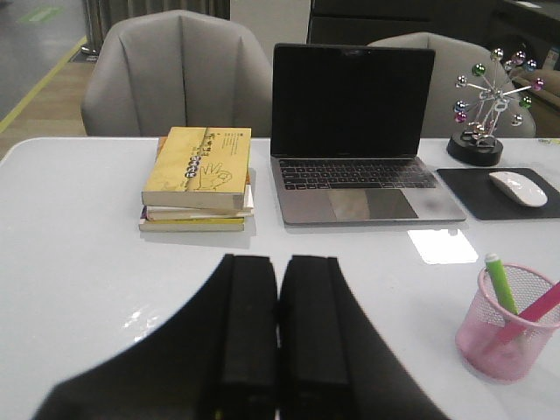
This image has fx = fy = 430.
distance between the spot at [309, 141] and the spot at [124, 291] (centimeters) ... 44
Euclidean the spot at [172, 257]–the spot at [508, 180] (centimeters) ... 61
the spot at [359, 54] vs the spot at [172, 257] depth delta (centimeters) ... 18
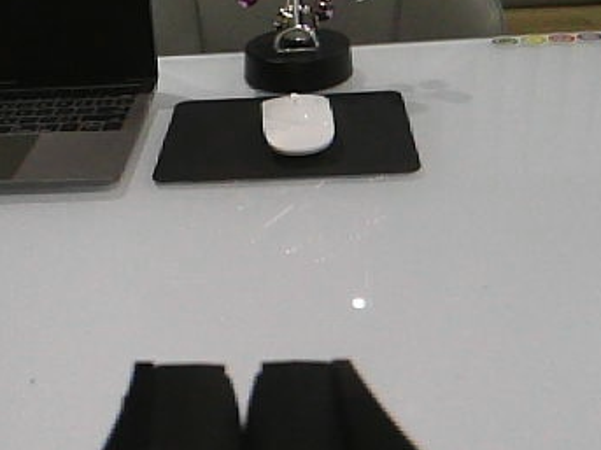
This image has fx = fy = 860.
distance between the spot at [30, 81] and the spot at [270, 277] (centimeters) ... 42
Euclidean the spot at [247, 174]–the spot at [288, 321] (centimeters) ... 19
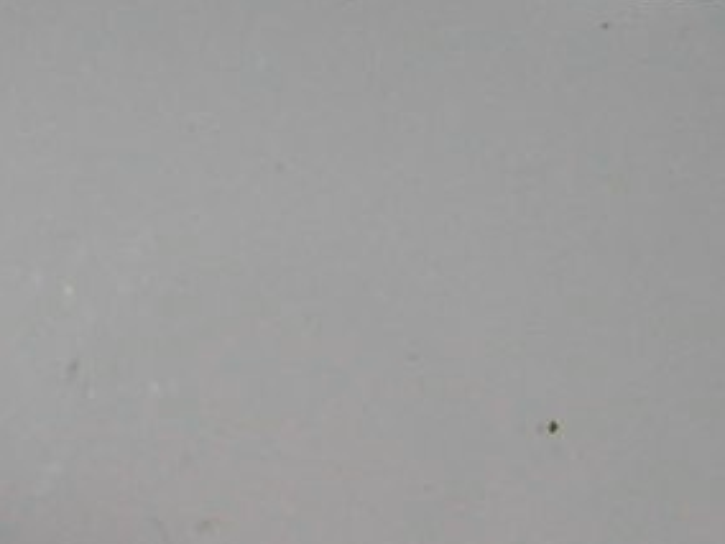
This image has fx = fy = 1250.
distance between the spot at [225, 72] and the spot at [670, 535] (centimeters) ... 21
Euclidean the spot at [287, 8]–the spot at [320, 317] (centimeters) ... 13
